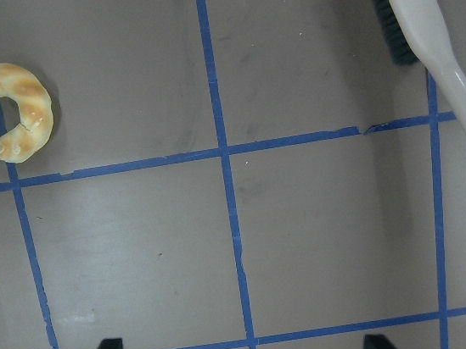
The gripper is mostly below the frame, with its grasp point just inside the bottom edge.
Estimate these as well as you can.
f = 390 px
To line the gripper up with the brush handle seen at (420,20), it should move 18.7 cm to the right and 21.3 cm up.
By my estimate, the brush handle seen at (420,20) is 37.4 cm from the camera.
